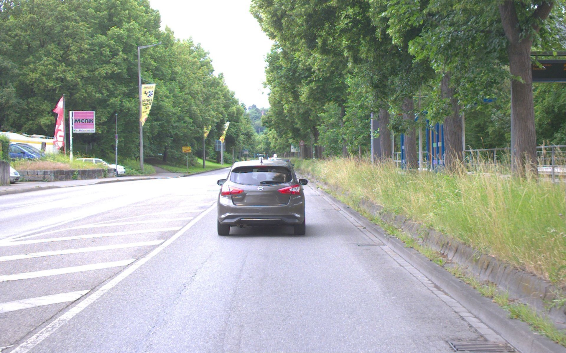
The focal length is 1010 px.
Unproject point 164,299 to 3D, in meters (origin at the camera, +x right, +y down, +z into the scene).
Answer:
(-1.27, 1.37, 11.02)

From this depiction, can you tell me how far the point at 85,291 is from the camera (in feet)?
37.7

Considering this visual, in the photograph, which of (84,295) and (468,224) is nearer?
(84,295)

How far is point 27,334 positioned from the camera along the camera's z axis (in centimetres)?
866

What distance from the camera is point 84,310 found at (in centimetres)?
1015

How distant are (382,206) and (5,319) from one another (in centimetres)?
1660

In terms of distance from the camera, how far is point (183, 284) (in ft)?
40.3

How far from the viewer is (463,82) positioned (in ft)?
74.0

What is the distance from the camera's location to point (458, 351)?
818cm

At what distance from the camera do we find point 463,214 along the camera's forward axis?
1406 centimetres

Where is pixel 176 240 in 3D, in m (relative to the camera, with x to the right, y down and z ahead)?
(-1.99, 1.28, 19.21)

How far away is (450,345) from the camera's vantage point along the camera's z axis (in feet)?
27.3

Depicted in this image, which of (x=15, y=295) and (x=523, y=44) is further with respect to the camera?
(x=523, y=44)

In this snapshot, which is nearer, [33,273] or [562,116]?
[33,273]

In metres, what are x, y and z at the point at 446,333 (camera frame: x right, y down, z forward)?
(1.47, 1.43, 9.01)

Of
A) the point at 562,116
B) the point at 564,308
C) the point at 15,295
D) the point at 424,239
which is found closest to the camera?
the point at 564,308

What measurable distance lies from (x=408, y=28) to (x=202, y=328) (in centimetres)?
1461

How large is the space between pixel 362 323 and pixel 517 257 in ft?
6.98

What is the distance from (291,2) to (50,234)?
10.7 m

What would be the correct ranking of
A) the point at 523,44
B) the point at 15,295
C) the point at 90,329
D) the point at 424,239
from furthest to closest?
the point at 523,44, the point at 424,239, the point at 15,295, the point at 90,329

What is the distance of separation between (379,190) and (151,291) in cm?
1522

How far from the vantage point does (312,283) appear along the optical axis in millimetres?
12548

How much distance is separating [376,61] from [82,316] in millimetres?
25996
